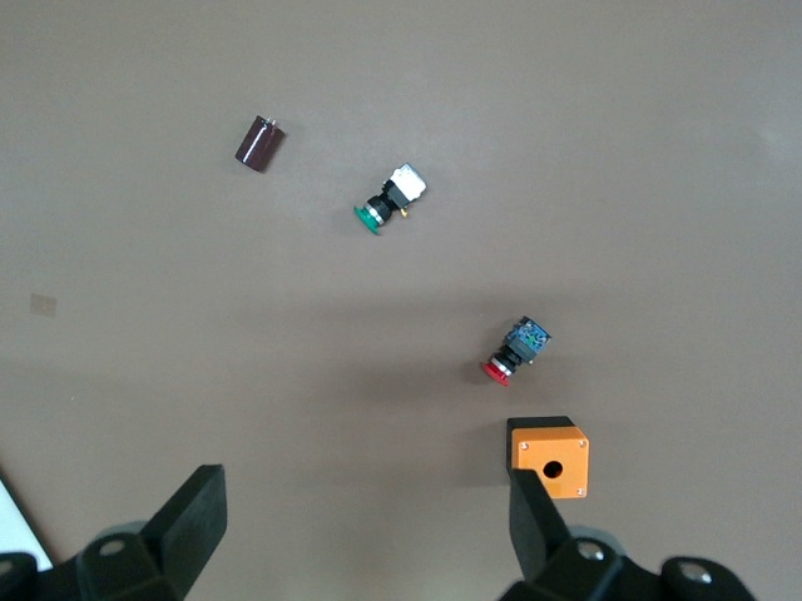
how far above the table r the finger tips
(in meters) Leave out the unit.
0.40
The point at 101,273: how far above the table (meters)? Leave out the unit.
0.00
